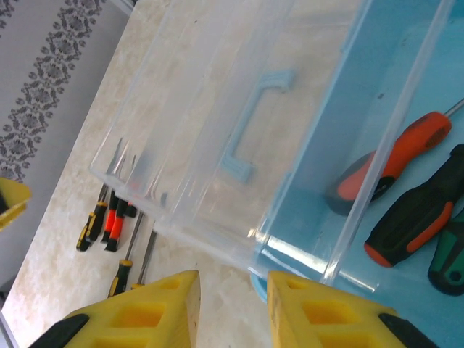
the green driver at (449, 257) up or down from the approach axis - Down.
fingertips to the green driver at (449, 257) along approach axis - 61 mm.
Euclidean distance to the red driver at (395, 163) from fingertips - 168 mm.
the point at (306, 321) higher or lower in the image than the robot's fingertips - Lower.
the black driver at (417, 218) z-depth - 180 mm.
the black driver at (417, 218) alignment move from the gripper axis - Right 118 mm, down 30 mm.
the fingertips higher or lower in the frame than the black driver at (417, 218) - Lower.
